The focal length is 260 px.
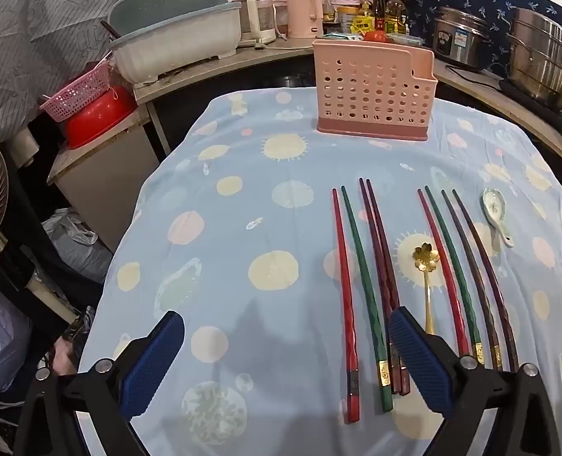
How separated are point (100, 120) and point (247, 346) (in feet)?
2.577

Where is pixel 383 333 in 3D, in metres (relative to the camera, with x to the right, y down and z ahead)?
(0.081, 0.084, 0.180)

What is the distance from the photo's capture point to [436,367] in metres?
0.063

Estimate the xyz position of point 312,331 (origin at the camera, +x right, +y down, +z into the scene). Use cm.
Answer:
(2.5, 8.1, 18.8)

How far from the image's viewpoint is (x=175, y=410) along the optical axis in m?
0.147

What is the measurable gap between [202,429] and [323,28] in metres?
1.355

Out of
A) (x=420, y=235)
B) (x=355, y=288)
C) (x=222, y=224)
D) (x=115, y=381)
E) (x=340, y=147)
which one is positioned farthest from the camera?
(x=340, y=147)

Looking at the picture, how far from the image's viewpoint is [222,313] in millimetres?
204

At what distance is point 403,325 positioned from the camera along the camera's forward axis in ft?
0.306

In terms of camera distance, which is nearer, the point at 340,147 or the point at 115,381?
the point at 115,381

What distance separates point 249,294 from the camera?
0.216 m

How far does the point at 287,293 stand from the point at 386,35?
44.33 inches

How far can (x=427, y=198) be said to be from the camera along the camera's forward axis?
27.3 cm

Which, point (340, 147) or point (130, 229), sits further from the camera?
point (340, 147)

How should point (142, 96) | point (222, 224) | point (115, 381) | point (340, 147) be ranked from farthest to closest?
point (142, 96) → point (340, 147) → point (222, 224) → point (115, 381)

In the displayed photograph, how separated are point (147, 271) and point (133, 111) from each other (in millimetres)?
682

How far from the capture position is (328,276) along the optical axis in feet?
0.728

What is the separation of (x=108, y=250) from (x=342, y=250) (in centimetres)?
87.1

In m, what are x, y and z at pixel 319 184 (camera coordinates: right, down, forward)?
(0.046, -0.053, 0.303)

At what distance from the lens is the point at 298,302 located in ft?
0.679

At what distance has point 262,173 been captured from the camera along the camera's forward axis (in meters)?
0.326

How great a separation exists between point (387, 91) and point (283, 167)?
0.628 ft

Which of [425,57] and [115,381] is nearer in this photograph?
[115,381]
